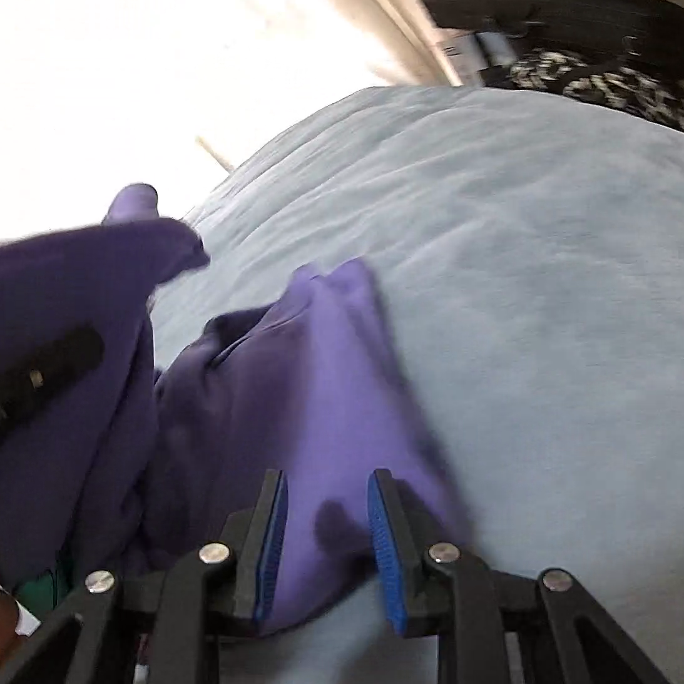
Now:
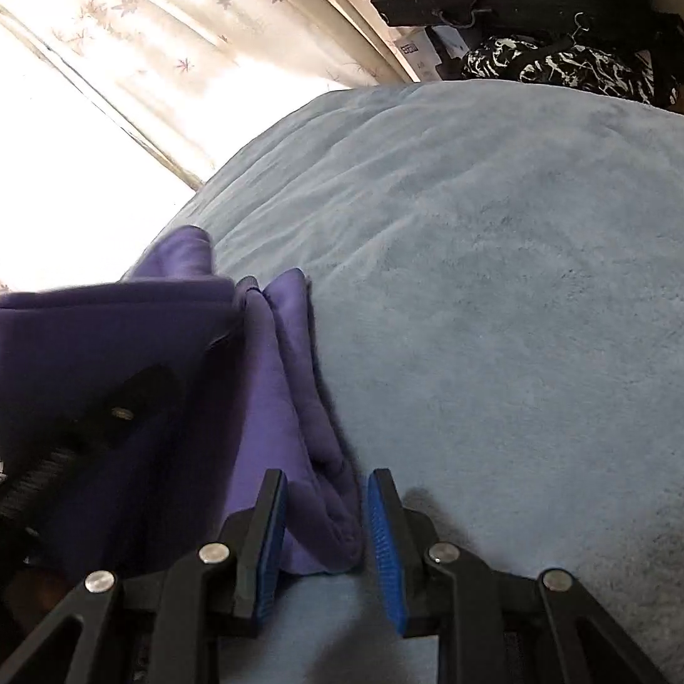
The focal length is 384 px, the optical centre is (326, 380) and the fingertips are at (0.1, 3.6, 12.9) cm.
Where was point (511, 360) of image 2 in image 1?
[598, 365]
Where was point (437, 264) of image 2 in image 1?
[514, 269]
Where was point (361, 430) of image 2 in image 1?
[448, 422]
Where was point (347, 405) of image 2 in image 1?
[431, 397]
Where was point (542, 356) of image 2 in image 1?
[626, 364]
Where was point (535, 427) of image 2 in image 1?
[620, 429]
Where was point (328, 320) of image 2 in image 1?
[402, 312]
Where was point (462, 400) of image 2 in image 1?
[552, 399]
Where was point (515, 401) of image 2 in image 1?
[604, 403]
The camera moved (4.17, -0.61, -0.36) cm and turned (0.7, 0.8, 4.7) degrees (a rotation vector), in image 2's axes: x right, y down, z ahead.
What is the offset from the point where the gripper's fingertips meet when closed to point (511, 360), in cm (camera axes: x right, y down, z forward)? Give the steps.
Match in image 1: (598, 365)
Lens distortion: too large to triangulate
Depth ≈ 14.6 cm
Right of the camera ≈ 7.7 cm
Down from the camera ≈ -0.8 cm
Offset = (right, down, depth) - fingertips = (7.7, -0.8, 14.6) - (0.1, 3.6, 12.9) = (7.6, -4.4, 1.7) cm
Would the fingertips close on that exact spot? no
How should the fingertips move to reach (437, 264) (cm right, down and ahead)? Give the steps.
Match in image 1: (514, 269)
Lens distortion: too large to triangulate
Depth ≈ 21.6 cm
Right of the camera ≈ 6.6 cm
Down from the camera ≈ -7.0 cm
Offset = (right, down, depth) - fingertips = (6.6, -7.0, 21.6) - (0.1, 3.6, 12.9) = (6.5, -10.6, 8.7) cm
Would the fingertips close on that exact spot? no
